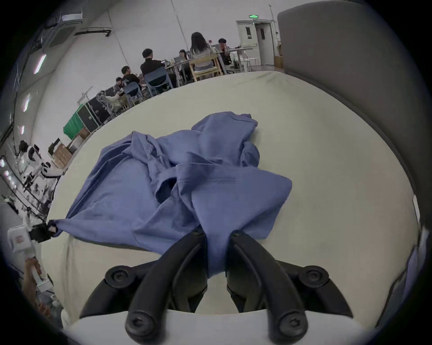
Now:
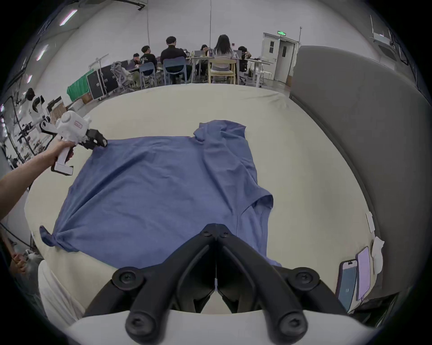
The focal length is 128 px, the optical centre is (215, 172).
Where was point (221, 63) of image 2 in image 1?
[202, 61]
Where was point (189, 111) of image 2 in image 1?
[169, 120]
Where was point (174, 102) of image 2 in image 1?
[153, 115]
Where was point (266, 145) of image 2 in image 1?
[281, 137]
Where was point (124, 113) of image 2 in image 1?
[106, 143]
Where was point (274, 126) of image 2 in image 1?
[282, 108]
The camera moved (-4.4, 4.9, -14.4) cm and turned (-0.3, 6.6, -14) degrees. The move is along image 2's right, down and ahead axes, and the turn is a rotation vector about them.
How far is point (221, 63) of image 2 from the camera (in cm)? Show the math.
Match in image 1: (202, 61)
Lens distortion: too large to triangulate
Depth by eye ~ 187.6 cm
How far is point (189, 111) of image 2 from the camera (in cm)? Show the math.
Match in image 1: (169, 120)
Lens distortion: too large to triangulate
Depth by eye ~ 54.8 cm
